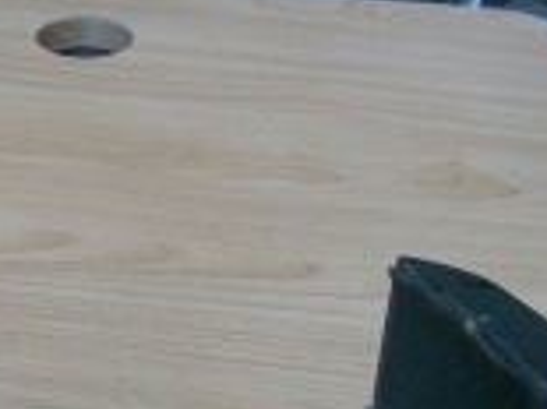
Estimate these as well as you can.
- The wooden table at (192, 174): less than 0.7 meters from camera? Reply YES or NO.
- YES
- Estimate the true distance between the spot at pixel (227, 121) and the wooden table at (192, 174).
- 0.045 meters
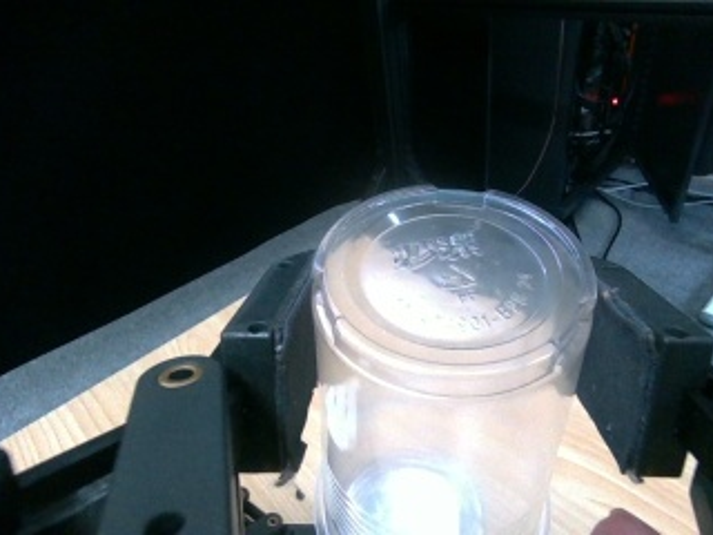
- The spot at pixel (544, 339): less than 0.1 meters from camera? Reply YES or NO.
- YES
- Estimate the true distance between the spot at pixel (504, 371) and the spot at pixel (295, 63).
- 1.382 meters
